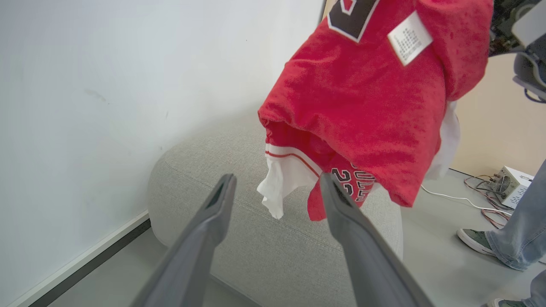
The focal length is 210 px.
Question: At what distance from the camera does the pale beige panel at (490, 128) appear? Answer in cm. Leave out the unit.
Answer: 119.7

Question: At what distance from the camera does point (487, 182) appear? Answer in cm. Leave out the unit.
Answer: 128.4

Question: At what distance from the camera does point (161, 44) appear? Answer in cm. Leave out the unit.
Answer: 48.5

Question: At what distance from the camera does point (157, 99) appear? Answer in cm. Leave out the unit.
Answer: 53.2

Question: At what distance from the camera does point (418, 224) appear? Answer in cm. Leave out the unit.
Answer: 91.9

